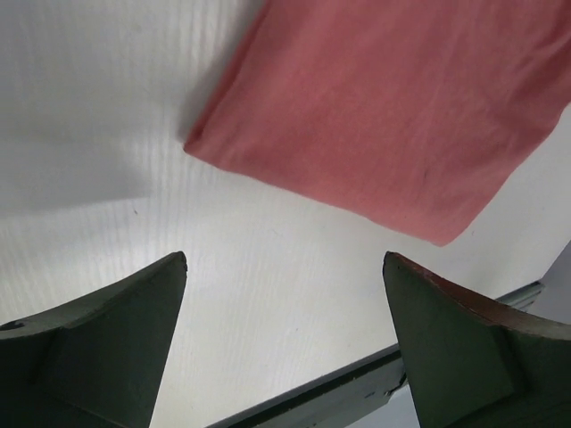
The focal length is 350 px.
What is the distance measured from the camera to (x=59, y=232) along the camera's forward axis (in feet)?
0.51

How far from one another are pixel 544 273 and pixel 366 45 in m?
0.66

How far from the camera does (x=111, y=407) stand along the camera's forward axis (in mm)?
88

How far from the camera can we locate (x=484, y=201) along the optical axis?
1.126 feet

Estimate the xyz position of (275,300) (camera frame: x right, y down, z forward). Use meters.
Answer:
(-0.007, 0.059, 0.265)

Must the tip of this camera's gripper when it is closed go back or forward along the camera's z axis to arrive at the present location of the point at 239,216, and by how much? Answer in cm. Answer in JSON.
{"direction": "forward", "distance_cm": 5.4}

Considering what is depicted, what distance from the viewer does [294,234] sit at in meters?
0.24

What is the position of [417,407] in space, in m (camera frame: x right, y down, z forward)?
(0.042, 0.059, 0.110)

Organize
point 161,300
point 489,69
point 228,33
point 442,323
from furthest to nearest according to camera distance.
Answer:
1. point 489,69
2. point 228,33
3. point 161,300
4. point 442,323

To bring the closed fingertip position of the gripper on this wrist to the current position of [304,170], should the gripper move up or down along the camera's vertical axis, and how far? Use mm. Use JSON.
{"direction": "up", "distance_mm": 47}

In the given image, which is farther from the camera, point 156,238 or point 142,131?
point 156,238

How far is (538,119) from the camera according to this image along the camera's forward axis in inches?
11.88

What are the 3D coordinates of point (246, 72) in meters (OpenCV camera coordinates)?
(-0.017, -0.067, 0.158)

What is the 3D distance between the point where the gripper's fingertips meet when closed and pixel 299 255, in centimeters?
10.1

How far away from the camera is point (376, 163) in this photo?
233 mm

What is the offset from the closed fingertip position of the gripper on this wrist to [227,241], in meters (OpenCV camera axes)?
(-0.032, -0.006, 0.060)

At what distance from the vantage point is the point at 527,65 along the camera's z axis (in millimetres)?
251

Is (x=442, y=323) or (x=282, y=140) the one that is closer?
(x=442, y=323)

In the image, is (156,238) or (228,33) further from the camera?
(156,238)

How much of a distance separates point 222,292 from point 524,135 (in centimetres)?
29.2

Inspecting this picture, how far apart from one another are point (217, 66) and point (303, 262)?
0.15m

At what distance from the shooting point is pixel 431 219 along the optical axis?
1.021 ft

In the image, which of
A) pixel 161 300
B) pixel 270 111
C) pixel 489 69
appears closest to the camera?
pixel 161 300

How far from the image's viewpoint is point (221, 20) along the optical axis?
0.14 meters

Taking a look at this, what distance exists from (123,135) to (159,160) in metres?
0.02

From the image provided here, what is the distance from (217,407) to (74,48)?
292 mm

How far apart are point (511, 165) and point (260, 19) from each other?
0.941ft
